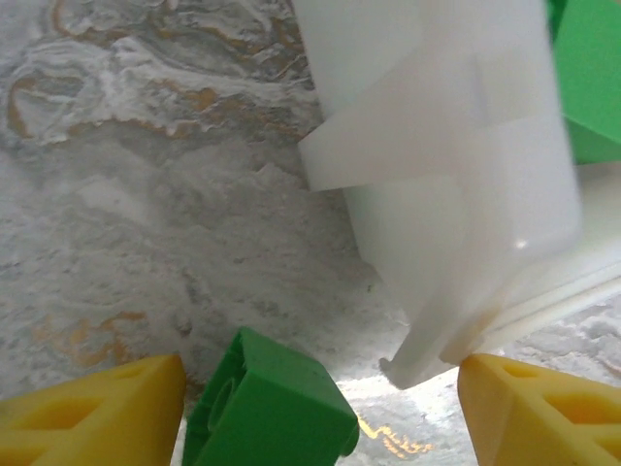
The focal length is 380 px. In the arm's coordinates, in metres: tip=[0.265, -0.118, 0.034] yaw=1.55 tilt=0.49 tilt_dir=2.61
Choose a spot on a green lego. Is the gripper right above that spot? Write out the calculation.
Green lego: at (273, 408)
Where the gripper would land: (320, 376)
Offset right in the image ≈ -0.013 m
Offset up in the image ≈ 0.001 m
Image right, in the arm's axes = (cos(yaw), sin(yaw)) = (cos(1.55), sin(1.55)) = (0.021, 1.000)
Image up, in the arm's axes = (-sin(yaw), cos(yaw)) = (-1.000, 0.021)
Move = offset right × image right + offset up × image up = -0.013 × (0.021, 1.000) + 0.001 × (-1.000, 0.021) = (-0.001, -0.013) m
Target = tip + move = (0.265, -0.118) + (-0.001, -0.013) = (0.264, -0.131) m
Length of the move = √((-0.001)² + (-0.013)²) = 0.013 m
Lined up (within 0.02 m)? 0.013 < 0.02, so yes
